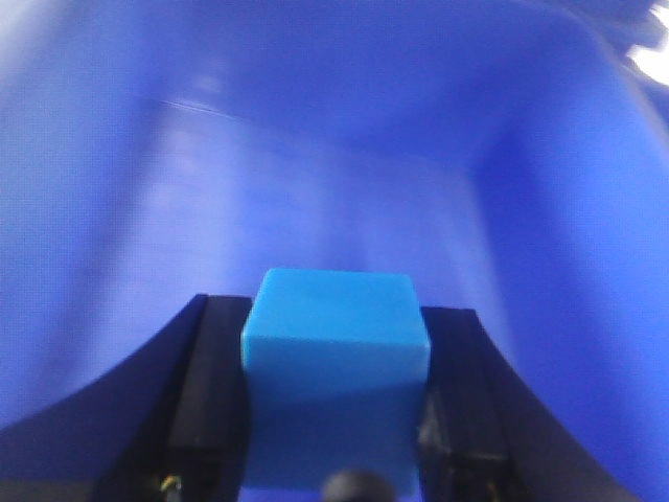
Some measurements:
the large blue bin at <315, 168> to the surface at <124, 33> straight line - 0.18 m
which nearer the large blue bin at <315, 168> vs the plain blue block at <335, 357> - The plain blue block
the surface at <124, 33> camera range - 0.35 m
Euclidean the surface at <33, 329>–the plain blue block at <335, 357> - 0.24 m
